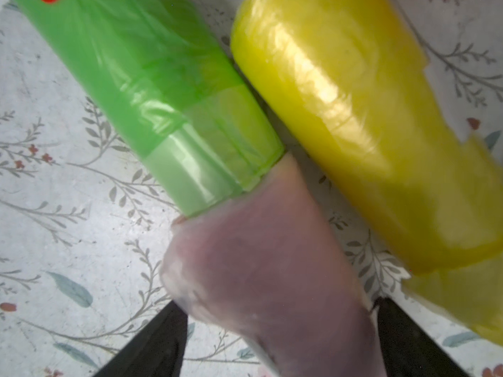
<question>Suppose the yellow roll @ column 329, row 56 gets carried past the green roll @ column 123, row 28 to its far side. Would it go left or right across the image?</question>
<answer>Left</answer>
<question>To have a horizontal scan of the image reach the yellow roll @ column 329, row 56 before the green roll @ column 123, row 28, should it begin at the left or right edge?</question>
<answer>Right</answer>
